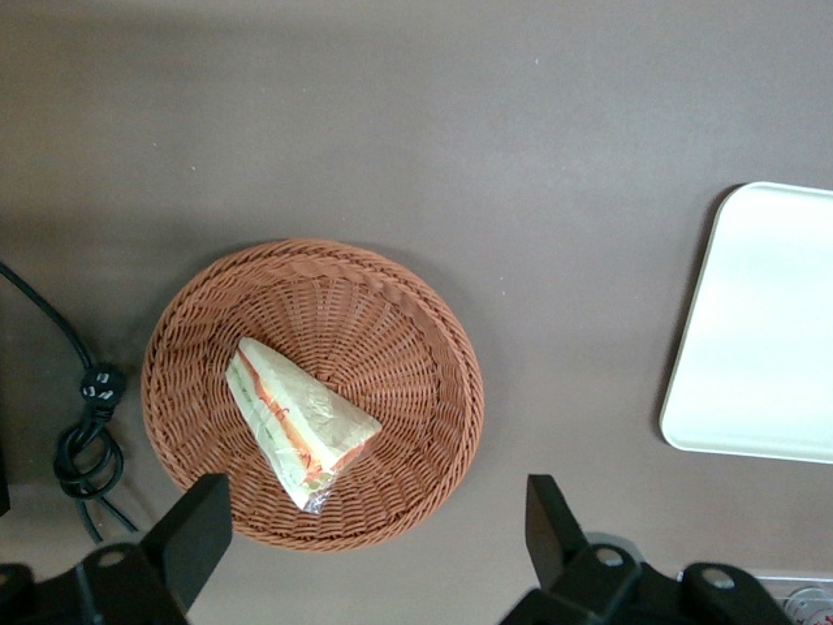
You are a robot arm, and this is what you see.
Teleop here — fingers closer to the basket seen at column 418, row 350 or the sandwich seen at column 298, row 423? The sandwich
